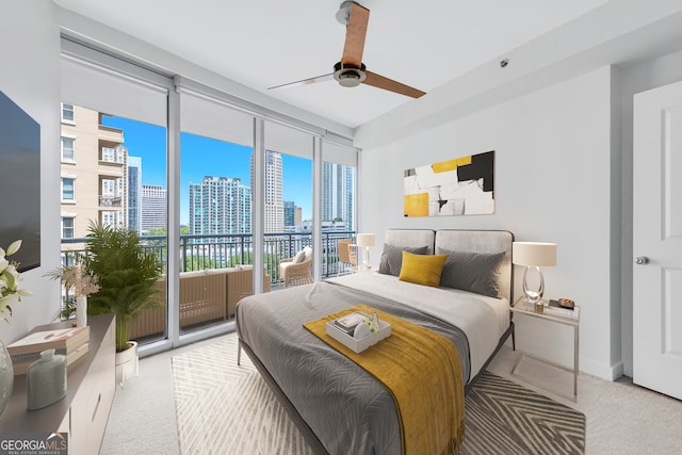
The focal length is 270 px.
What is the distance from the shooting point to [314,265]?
443 centimetres

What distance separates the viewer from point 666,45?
204 centimetres

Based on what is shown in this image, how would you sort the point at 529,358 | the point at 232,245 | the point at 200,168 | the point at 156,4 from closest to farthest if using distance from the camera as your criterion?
the point at 156,4, the point at 529,358, the point at 200,168, the point at 232,245

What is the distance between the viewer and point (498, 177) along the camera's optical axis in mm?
3021

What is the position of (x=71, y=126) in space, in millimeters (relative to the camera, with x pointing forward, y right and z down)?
(2518, -2497, -939)

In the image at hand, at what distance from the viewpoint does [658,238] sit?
2.08 metres

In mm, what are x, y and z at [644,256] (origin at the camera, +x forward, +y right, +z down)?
(2148, 2401, 228)

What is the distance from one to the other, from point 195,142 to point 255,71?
3.84 ft

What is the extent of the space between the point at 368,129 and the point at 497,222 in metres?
2.44

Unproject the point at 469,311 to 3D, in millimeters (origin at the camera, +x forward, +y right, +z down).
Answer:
(2078, 984, 645)

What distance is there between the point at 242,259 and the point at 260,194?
54.4 inches

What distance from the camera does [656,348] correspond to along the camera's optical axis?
208 centimetres

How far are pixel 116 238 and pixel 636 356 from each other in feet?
14.2

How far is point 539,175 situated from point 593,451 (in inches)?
86.8

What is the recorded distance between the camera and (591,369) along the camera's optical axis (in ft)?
7.77

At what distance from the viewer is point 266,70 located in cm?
297

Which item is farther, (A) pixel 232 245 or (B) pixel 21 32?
(A) pixel 232 245

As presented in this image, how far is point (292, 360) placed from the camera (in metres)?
1.53

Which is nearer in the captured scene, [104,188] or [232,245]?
[104,188]

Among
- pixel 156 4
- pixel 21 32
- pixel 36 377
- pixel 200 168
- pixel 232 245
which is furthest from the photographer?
pixel 232 245

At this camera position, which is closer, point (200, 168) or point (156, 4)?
point (156, 4)

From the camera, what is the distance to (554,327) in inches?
102

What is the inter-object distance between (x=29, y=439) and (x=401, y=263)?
3109 mm
